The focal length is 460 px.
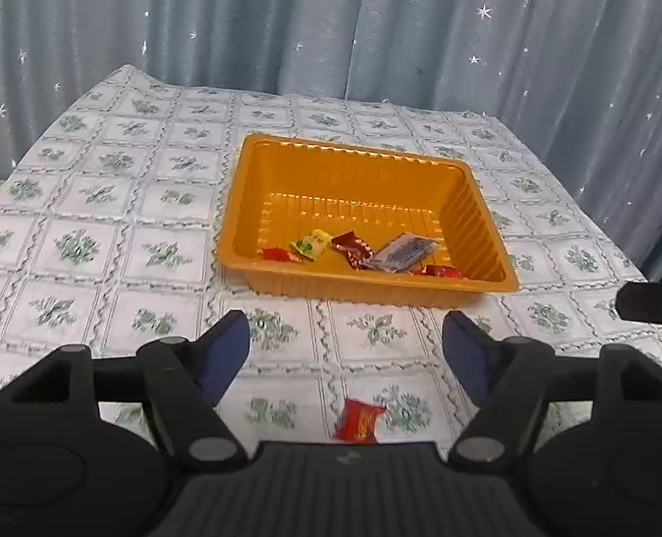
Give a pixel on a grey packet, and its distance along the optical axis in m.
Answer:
(404, 250), 0.461 m

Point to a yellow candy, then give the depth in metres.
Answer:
(312,244), 0.475 metres

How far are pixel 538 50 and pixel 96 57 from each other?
941 mm

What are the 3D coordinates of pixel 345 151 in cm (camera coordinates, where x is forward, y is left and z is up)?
(52.0, -1.6, 13.6)

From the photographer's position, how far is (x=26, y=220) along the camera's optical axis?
0.430m

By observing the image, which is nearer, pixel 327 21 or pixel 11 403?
pixel 11 403

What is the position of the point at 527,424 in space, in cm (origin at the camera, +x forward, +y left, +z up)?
(6.9, -3.2, -2.7)

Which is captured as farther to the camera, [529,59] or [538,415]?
[529,59]

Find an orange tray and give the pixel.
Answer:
[261, 187]

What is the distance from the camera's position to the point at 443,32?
2.626 feet

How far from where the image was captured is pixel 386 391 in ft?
1.224

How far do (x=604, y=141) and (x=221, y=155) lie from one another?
0.904 metres

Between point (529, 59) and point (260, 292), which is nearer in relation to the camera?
point (260, 292)

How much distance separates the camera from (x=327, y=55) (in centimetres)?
76.9

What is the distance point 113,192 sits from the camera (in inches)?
19.47

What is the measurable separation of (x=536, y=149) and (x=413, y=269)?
788 mm

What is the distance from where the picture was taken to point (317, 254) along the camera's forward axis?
1.539ft

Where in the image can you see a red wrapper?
(438,272)

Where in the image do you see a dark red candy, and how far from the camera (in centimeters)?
[352, 245], 47.9 centimeters

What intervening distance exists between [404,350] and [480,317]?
9.9cm

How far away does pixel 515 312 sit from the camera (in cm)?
46.4

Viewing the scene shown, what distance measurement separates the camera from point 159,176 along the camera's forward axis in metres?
0.537
